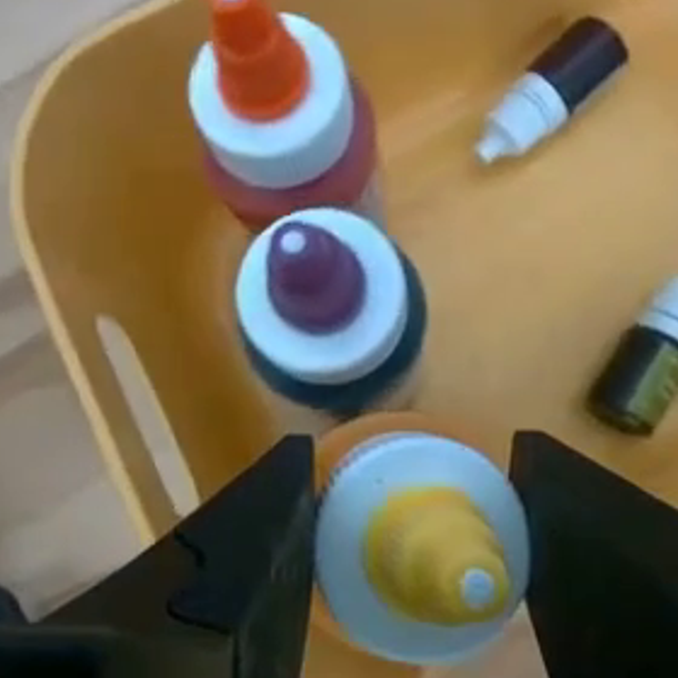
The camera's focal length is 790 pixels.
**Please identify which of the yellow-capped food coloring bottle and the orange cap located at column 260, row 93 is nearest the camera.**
The yellow-capped food coloring bottle

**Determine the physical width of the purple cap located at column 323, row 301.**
14 mm

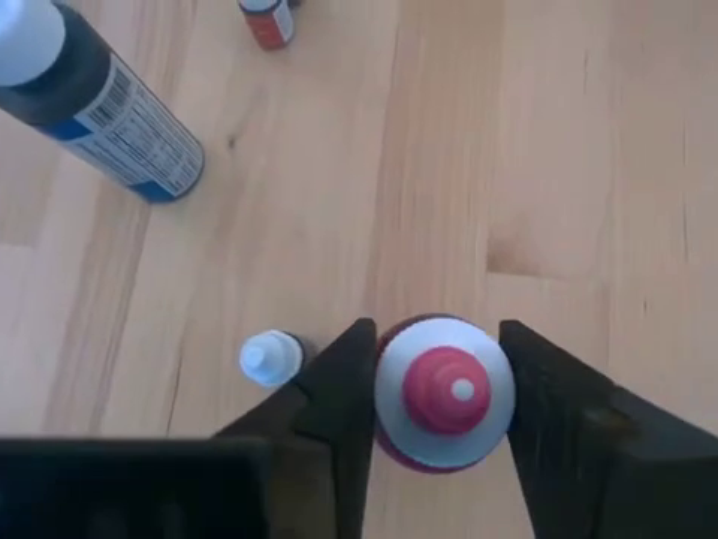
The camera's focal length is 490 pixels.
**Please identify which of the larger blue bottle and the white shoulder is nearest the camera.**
The white shoulder

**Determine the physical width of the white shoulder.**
25 mm

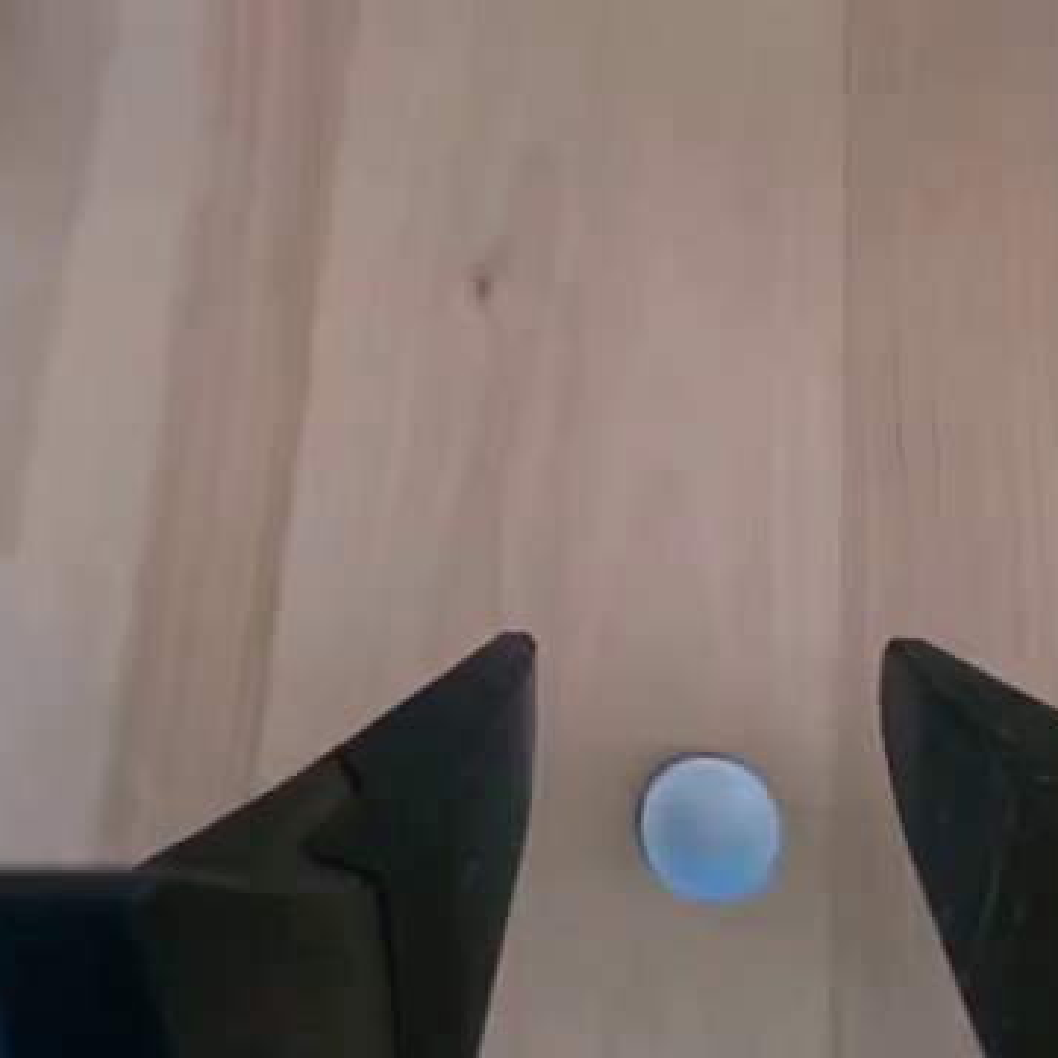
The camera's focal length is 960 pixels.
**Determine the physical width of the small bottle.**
22 mm

